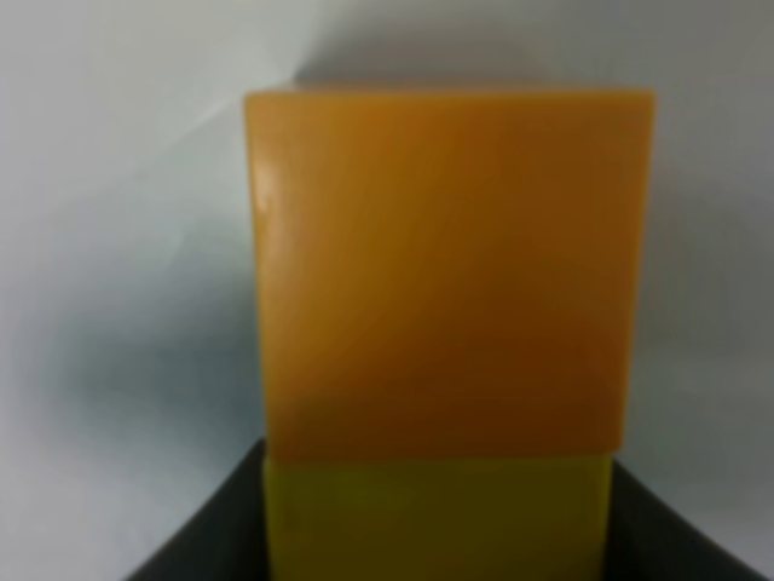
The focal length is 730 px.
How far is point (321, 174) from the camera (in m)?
0.089
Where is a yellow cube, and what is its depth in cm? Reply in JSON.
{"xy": [435, 519], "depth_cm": 10.4}
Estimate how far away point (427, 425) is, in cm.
10.0
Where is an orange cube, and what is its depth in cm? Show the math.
Position in the image: (446, 272)
Opposite edges: (258, 279), (636, 268)
Size in the image = sqrt((636 - 258)**2 + (279 - 268)**2) = 378 px
Real size ~ 4.8 cm
Distance from the camera = focal length * real size / size in the image = 730 * 4.8 / 378 = 9.3 cm
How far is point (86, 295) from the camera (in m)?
0.132
